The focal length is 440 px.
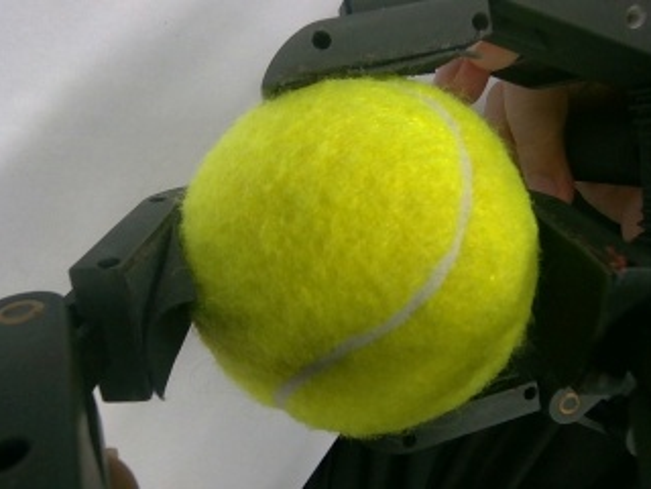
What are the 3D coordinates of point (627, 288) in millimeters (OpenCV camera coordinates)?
(47, 7, 67)

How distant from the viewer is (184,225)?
8.7 cm

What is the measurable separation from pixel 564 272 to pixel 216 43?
14.5 centimetres

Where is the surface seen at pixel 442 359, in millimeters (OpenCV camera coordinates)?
(19, 19, 73)

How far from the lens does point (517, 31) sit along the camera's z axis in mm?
93

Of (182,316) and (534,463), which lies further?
(534,463)

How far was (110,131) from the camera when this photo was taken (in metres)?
0.15

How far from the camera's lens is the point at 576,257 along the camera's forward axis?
7.4 cm

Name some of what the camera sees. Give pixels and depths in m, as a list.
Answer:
- ball (357, 253): 0.068 m

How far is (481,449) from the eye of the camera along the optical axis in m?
0.29

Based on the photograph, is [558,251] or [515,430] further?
[515,430]

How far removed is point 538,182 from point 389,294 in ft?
0.33

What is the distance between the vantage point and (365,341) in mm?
70

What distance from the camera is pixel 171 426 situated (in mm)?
179

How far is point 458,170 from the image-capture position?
0.07 m

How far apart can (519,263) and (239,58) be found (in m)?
0.14

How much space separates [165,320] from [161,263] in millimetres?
10
